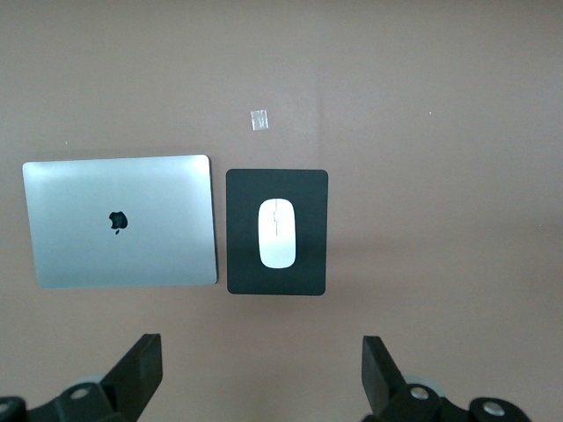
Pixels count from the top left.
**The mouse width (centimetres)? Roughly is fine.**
6

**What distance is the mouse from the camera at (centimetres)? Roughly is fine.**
53

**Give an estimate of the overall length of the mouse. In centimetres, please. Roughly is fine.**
11

